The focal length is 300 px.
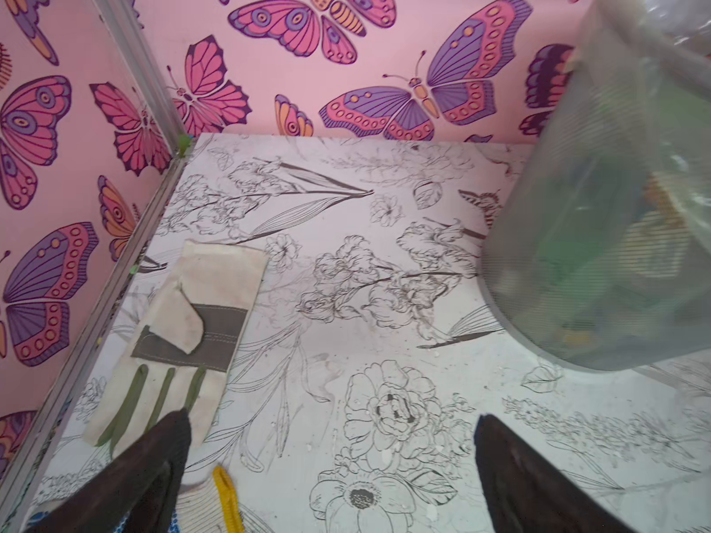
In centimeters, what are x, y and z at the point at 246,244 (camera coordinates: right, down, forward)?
(-16.5, -3.1, 43.7)

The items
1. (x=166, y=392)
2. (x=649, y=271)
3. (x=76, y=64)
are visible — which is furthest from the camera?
(x=76, y=64)

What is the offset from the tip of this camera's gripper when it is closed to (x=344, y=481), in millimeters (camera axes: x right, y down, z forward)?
(-5, 150, 204)

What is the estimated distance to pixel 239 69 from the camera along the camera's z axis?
1.610 ft

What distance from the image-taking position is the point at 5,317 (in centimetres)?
30.7

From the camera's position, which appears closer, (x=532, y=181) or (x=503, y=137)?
(x=532, y=181)

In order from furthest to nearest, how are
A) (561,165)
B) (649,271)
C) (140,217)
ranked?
(140,217) → (561,165) → (649,271)

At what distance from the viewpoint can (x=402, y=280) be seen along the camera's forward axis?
419 millimetres

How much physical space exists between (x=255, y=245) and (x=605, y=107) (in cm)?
39.4

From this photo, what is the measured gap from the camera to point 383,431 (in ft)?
1.064

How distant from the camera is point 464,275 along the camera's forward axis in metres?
0.428

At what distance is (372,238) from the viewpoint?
0.453m

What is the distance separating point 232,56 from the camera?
47.5 cm

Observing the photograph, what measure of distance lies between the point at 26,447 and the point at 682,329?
66.6 cm

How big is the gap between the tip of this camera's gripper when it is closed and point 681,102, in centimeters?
22.1

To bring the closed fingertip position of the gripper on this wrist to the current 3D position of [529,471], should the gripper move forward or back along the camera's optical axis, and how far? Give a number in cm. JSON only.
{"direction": "back", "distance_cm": 1.9}

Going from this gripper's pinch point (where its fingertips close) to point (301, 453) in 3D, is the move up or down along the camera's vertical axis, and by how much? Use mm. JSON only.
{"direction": "down", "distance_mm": 132}

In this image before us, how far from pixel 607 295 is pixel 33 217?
1.983 feet

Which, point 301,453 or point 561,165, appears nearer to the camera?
point 561,165

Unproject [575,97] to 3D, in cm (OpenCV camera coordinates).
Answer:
(16.2, -11.8, 23.3)

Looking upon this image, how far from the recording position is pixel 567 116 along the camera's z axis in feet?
0.800

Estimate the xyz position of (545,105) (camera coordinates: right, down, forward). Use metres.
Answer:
(0.319, -0.258, 0.530)

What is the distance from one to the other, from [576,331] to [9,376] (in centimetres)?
61.9

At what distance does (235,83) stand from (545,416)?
0.639 m

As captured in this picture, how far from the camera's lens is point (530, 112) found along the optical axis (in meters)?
0.540

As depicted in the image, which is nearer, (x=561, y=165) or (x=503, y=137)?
(x=561, y=165)

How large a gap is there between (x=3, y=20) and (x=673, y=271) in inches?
25.25
